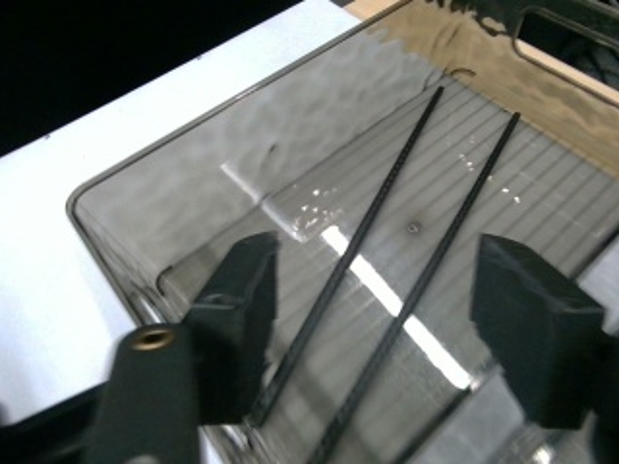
Please report the distance between the lens and point <412, 49>. Answer in cm.
Roughly 26cm

So which is further, point <594, 236> or point <341, 153>?
Point <341, 153>

Point <364, 321>: more than 8.6cm from the lens or not?
Yes

Need depth of point <614, 225> from the camera. Answer in cm.
Roughly 22cm

What's the distance between point <594, 236> and point <341, 153>? Answer in cm.
Roughly 15cm

Checking: how far is point <544, 196> from my camera right now? Answer in cm.
Roughly 23cm

Camera distance of point <111, 292>? Answer in cm.
Roughly 24cm

How far is it from point <544, 196> over to point <614, 225>? Answer in cm.
Roughly 4cm

